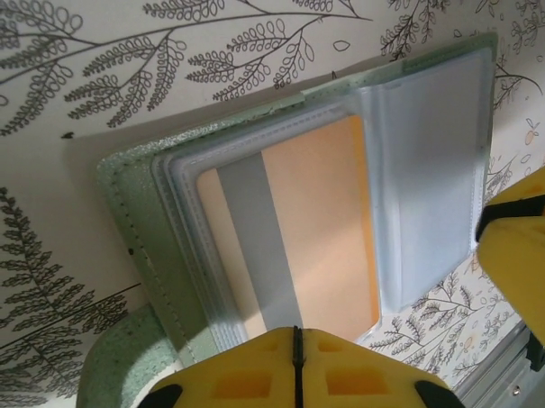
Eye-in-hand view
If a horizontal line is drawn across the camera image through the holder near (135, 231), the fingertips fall below it.
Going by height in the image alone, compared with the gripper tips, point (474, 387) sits lower.
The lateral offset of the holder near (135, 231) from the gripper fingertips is 4 cm to the left.
